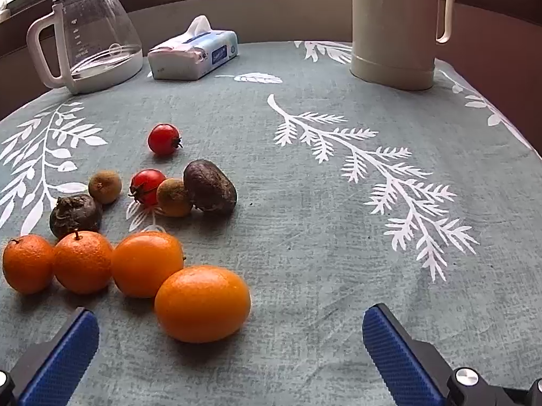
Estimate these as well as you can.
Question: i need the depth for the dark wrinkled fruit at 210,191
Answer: Approximately 0.206 metres.

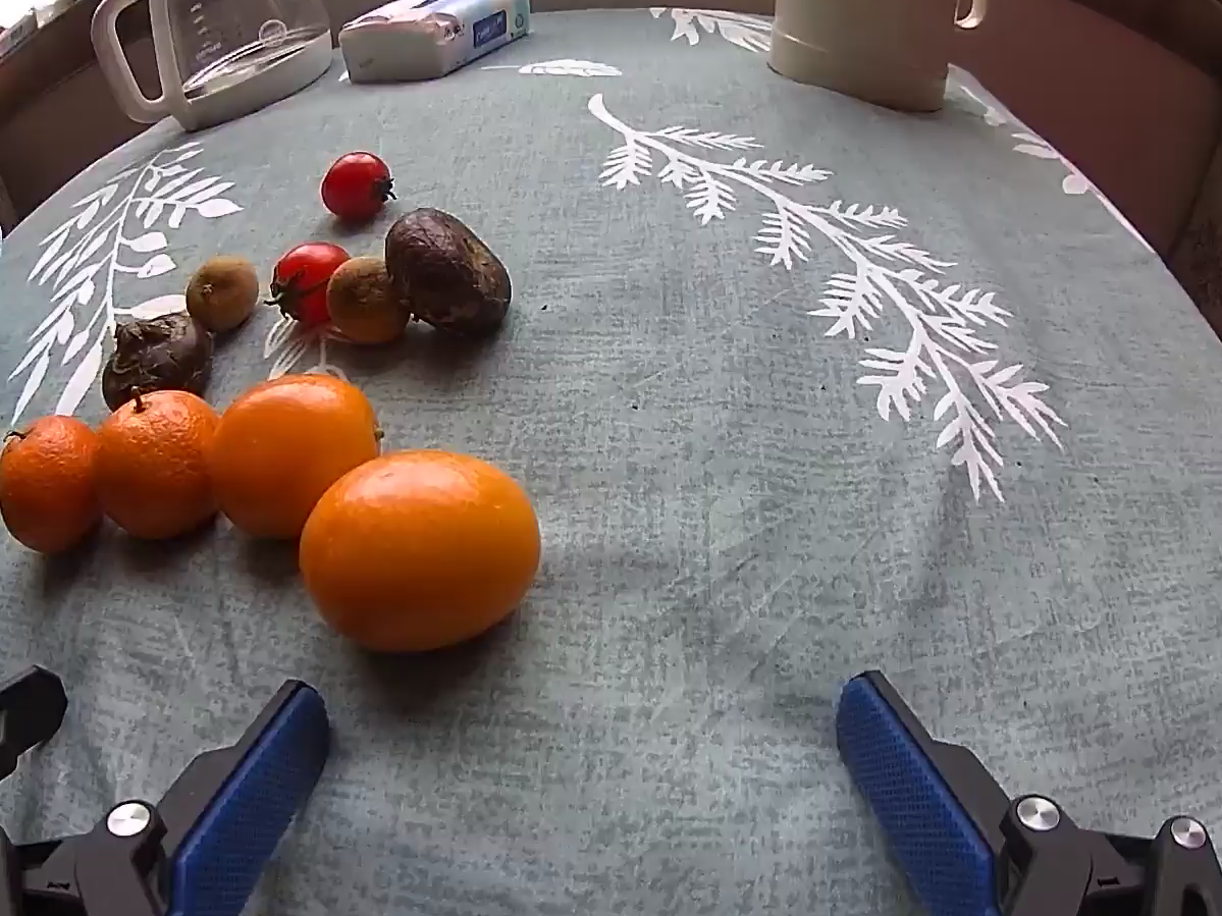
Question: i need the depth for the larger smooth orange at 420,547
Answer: Approximately 0.101 metres.

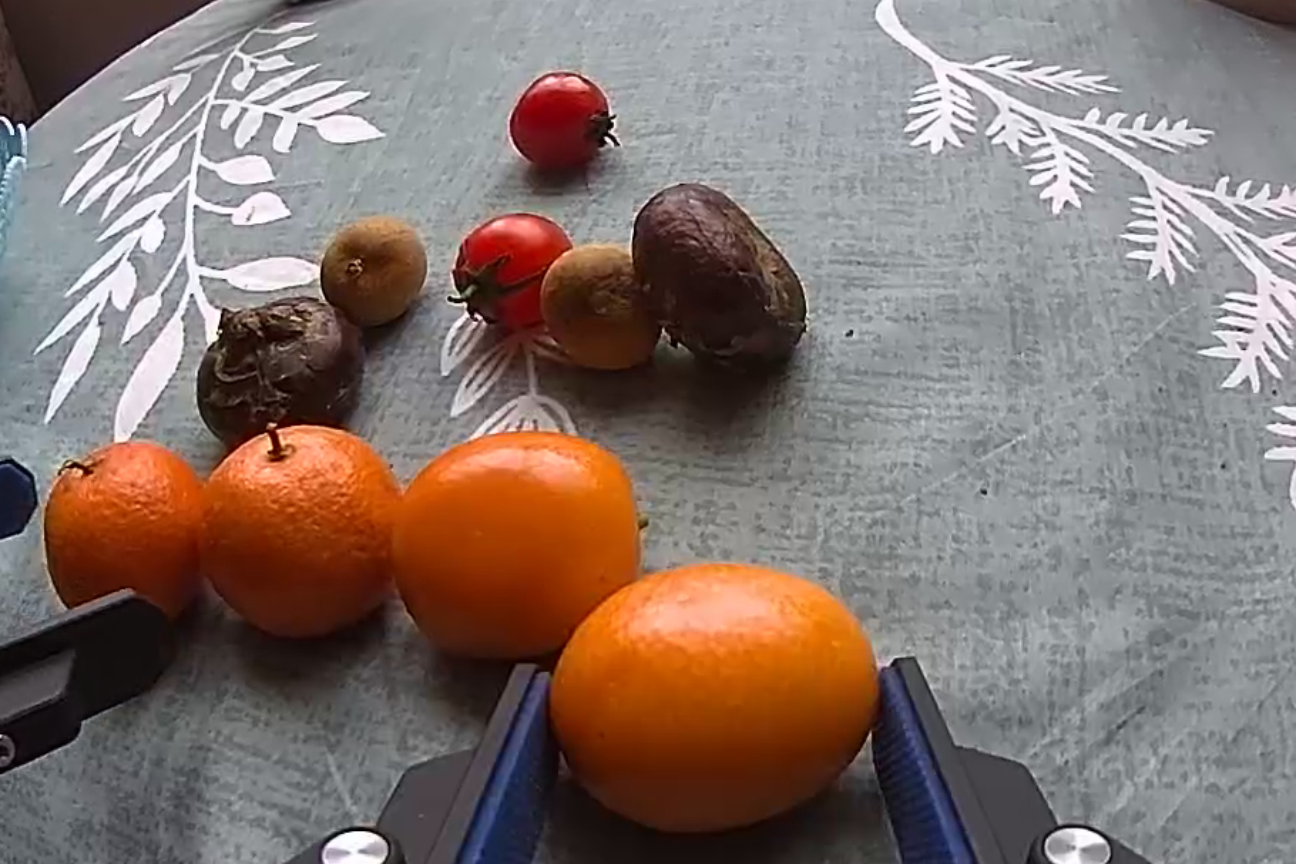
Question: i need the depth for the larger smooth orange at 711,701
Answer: Approximately 0.103 metres.

